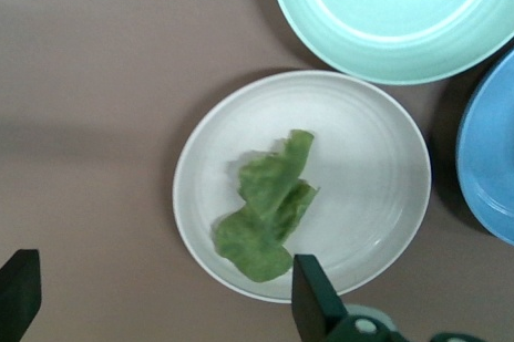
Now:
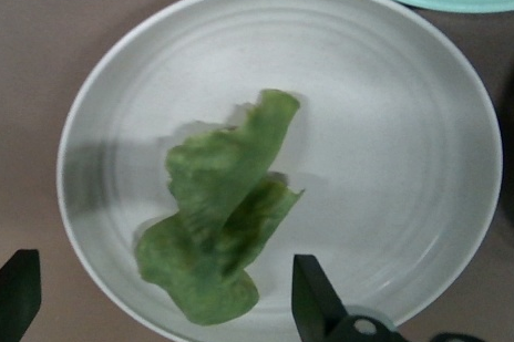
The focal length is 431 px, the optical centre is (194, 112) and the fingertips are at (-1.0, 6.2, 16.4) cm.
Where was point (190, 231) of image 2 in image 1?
[257, 214]
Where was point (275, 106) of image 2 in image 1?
[300, 139]
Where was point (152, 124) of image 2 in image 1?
[225, 154]
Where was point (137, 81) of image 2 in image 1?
[218, 129]
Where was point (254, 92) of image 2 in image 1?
[286, 131]
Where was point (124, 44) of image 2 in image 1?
[215, 112]
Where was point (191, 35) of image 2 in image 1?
[250, 100]
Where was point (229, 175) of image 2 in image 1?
[278, 180]
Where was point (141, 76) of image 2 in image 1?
[220, 125]
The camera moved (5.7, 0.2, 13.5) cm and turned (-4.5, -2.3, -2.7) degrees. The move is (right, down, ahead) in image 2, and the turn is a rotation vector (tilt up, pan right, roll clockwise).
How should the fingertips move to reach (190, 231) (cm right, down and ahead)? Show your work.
Same point in image 1: (257, 214)
Lens distortion: small
With the camera's turn undone = (257, 214) rotated by (4.5, 2.3, 2.7) degrees = (270, 183)
Parallax in x = 270 − 190 = 80 px
Pixels from centre = 270 − 194 = 76 px
Depth = (focal length × move right − pixels from centre × move ahead) ÷ parallax = (431 × 5.7 − 76 × 13.5) ÷ 80 = (2456.7 − 1026) ÷ 80 = 1430.7 ÷ 80 = 17.9 cm
Right of the camera = (x − centre x) × depth ÷ focal length = (190 − 194) × 17.9 ÷ 431 = -0.2 cm
Down from the camera = (y − centre y) × depth ÷ focal length = (231 − 112) × 17.9 ÷ 431 = 4.9 cm
From the fingertips = (right, down, depth) − fingertips = (-0.2, 4.9, 17.9) − (-1.0, 6.2, 16.4) = (0.8, -1.3, 1.5) cm
Would closing now pinch that exact spot? no
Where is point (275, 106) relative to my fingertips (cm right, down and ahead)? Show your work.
Same point in image 1: (300, 139)
Lens distortion: small
With the camera's turn undone = (300, 139) rotated by (4.5, 2.3, 2.7) degrees = (318, 111)
Parallax in x = 318 − 275 = 43 px
Pixels from centre = 318 − 194 = 124 px
Depth = (focal length × move right − pixels from centre × move ahead) ÷ parallax = (431 × 5.7 − 124 × 13.5) ÷ 43 = (2456.7 − 1674) ÷ 43 = 782.7 ÷ 43 = 18.2 cm
Right of the camera = (x − centre x) × depth ÷ focal length = (275 − 194) × 18.2 ÷ 431 = 3.4 cm
Down from the camera = (y − centre y) × depth ÷ focal length = (106 − 112) × 18.2 ÷ 431 = -0.3 cm
From the fingertips = (right, down, depth) − fingertips = (3.4, -0.3, 18.2) − (-1.0, 6.2, 16.4) = (4.4, -6.5, 1.8) cm
Would closing now pinch that exact spot? no
